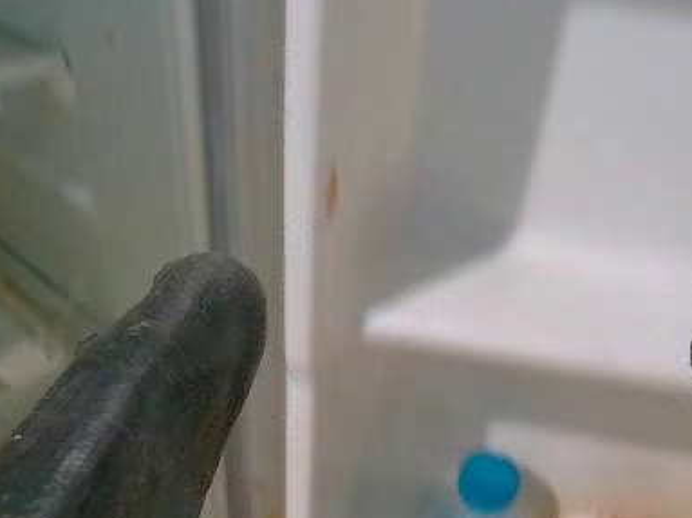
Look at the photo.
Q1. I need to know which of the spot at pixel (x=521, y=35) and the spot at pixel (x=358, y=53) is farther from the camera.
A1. spot at pixel (x=521, y=35)

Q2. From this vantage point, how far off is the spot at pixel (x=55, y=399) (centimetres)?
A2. 6.7

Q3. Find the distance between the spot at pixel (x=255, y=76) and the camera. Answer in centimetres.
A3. 29.0

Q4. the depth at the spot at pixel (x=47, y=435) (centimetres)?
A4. 6.3

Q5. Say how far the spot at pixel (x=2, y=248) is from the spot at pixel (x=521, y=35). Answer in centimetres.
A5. 41.0

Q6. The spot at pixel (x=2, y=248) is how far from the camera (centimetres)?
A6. 52.8

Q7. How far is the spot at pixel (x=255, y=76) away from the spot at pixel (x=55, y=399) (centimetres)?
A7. 23.9

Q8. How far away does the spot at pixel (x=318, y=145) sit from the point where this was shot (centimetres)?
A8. 21.2

